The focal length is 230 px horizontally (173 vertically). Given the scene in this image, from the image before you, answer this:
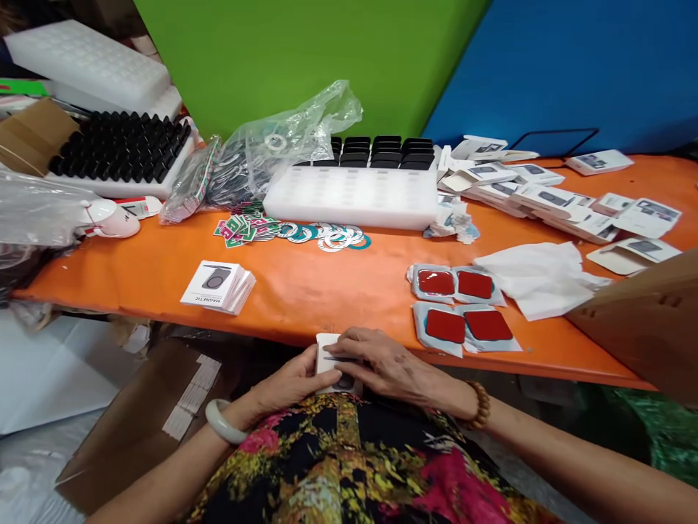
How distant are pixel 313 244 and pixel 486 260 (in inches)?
12.13

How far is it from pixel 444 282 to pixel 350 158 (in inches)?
15.55

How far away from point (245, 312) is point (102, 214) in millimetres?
399

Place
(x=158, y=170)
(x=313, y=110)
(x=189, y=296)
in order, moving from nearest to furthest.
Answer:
1. (x=189, y=296)
2. (x=313, y=110)
3. (x=158, y=170)

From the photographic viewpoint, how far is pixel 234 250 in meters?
0.450

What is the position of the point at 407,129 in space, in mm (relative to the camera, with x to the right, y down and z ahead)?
(123, -395, 568)

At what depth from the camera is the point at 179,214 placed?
0.444m

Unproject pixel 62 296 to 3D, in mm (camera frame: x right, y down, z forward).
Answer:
(-593, 97, 343)

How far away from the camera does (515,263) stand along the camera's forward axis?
46.6 centimetres

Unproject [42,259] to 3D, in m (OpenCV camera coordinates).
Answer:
(-0.679, -0.006, 0.355)

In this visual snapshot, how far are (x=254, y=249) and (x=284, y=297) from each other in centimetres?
15.5

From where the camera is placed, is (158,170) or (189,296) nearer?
(189,296)

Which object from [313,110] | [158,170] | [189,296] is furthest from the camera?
[158,170]

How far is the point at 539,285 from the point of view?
0.456 meters

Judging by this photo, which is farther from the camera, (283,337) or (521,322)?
(521,322)

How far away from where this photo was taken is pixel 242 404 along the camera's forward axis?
244mm

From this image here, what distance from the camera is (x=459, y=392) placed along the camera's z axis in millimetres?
265

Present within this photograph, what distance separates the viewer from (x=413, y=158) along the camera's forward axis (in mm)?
533

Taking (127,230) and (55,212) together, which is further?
(127,230)

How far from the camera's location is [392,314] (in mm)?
420

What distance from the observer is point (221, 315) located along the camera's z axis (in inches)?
14.48

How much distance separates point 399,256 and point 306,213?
225 mm

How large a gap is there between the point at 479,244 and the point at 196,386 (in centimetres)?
109.8
